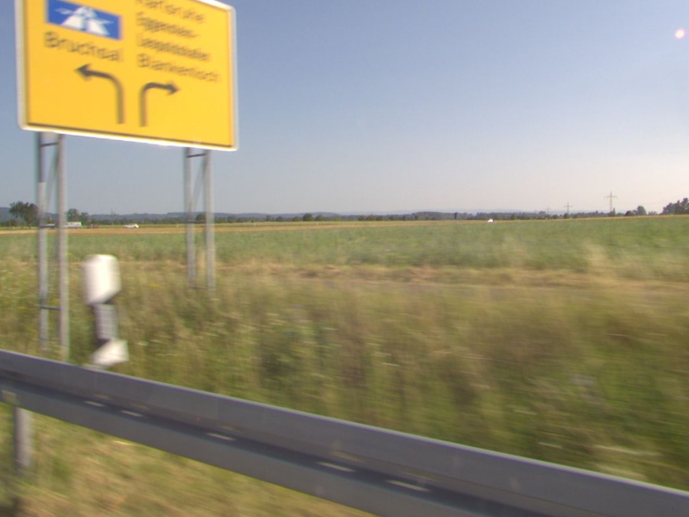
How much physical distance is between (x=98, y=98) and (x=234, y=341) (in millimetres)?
2794

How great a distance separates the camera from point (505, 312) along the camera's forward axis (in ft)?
17.6

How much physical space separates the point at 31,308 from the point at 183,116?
3367 mm

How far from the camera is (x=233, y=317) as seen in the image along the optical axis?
6.62m

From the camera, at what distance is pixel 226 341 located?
6.40 m

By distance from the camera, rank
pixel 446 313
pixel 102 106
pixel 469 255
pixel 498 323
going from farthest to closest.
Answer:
pixel 469 255
pixel 102 106
pixel 446 313
pixel 498 323

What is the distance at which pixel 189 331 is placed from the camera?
662 centimetres

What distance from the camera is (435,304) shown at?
5.78 metres

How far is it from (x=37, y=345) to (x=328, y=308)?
3663 millimetres

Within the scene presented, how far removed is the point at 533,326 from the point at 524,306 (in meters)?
0.27

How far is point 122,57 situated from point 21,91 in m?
1.13

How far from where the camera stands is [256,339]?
6.33 m

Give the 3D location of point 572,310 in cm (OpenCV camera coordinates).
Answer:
(194, 43, 504)

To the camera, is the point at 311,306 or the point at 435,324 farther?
the point at 311,306

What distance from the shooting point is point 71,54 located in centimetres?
640

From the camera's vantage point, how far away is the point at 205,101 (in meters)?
7.61

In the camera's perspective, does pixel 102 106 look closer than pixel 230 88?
Yes

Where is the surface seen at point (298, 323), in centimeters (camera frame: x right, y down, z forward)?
(-42, 58, 590)

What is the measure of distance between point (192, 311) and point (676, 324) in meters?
5.06

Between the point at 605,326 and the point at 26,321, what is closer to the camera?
the point at 605,326

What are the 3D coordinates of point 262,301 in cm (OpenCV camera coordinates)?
(-86, 45, 684)

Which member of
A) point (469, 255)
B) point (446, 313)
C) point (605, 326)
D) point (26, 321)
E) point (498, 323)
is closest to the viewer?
point (605, 326)

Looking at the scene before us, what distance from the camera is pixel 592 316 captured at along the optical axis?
486cm
